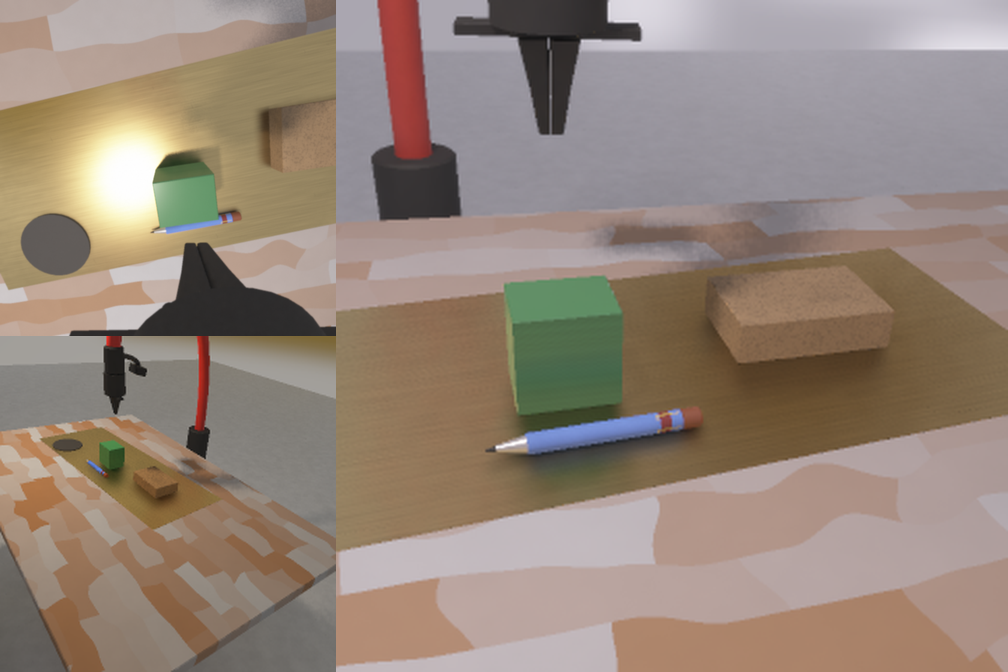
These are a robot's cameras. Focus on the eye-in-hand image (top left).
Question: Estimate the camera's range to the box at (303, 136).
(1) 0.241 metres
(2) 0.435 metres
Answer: (1) 0.241 metres

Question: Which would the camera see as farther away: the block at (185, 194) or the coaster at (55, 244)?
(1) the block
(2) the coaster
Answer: (2) the coaster

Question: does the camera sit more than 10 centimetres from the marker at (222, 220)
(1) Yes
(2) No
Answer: (1) Yes

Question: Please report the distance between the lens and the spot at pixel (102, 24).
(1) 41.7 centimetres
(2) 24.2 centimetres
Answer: (2) 24.2 centimetres

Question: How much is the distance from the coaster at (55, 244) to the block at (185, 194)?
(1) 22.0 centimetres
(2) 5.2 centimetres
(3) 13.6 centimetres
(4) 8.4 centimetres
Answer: (1) 22.0 centimetres

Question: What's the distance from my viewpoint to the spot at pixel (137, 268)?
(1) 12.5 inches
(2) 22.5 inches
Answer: (1) 12.5 inches

